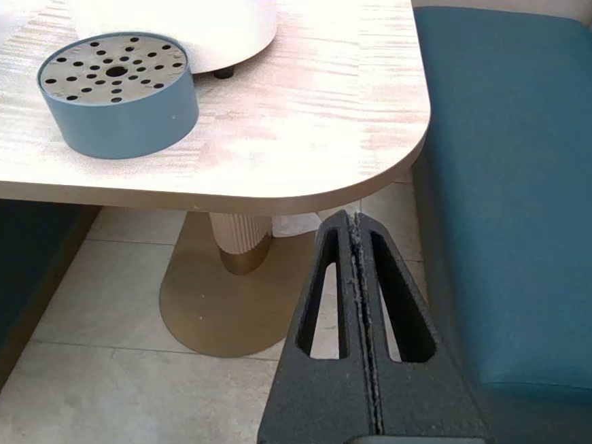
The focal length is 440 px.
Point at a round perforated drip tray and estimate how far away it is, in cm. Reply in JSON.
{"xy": [119, 66], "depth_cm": 37.2}
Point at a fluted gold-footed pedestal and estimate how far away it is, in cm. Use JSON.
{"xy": [234, 277], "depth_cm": 119.3}
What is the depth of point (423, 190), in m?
0.983
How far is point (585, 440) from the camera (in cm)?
69.7
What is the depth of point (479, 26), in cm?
123.1
